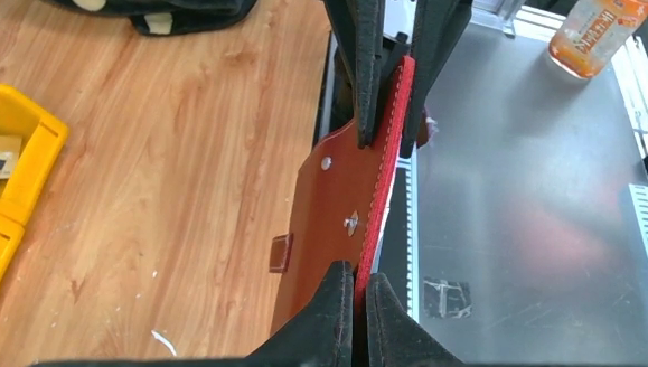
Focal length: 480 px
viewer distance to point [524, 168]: 66.6 cm.
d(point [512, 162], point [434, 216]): 16.3 cm.
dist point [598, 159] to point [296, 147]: 45.9 cm.
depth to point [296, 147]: 61.3 cm.
